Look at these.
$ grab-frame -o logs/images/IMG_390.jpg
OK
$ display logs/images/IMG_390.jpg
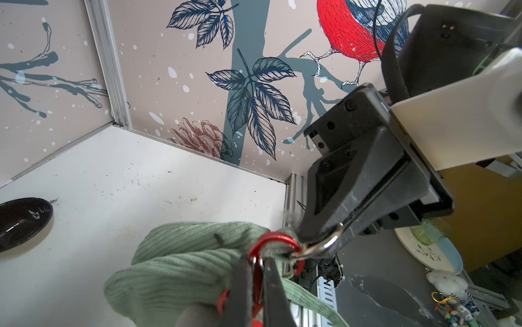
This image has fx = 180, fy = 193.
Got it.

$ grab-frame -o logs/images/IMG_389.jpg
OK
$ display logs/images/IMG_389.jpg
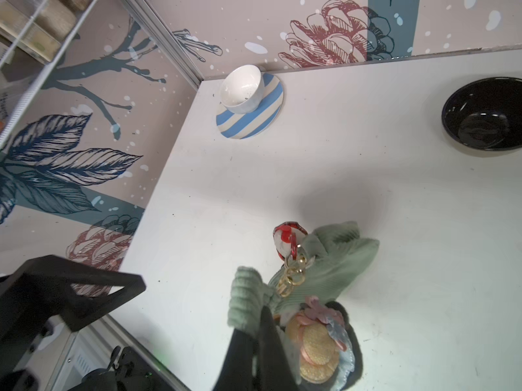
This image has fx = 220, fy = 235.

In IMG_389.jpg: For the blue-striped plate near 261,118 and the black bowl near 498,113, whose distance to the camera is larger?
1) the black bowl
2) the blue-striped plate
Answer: 2
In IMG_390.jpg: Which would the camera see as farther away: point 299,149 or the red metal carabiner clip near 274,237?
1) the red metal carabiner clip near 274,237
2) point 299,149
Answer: 2
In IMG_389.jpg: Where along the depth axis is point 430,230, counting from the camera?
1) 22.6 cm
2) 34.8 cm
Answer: 2
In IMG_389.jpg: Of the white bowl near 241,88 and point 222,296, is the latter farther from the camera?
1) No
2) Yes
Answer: 1
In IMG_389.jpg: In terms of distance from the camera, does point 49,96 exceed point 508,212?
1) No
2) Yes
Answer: 2
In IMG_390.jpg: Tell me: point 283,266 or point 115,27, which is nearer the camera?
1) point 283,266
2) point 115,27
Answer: 1
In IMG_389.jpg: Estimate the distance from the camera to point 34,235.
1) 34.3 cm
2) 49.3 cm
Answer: 2
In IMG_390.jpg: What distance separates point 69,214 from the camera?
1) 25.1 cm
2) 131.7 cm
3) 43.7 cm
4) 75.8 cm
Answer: 3
